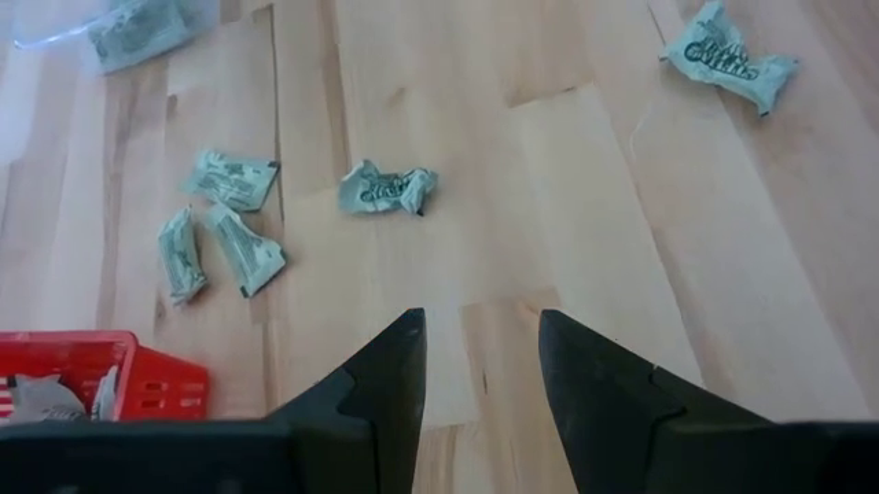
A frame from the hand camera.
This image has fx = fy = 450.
Which of the gripper's sides, left or right, faces the pale green-and-white packet at (254, 253) from the wrist camera's view?
Answer: left
If you push the red basket at (162, 383) toward the centre of the photo, on which side of it are you, right or left?
Answer: left
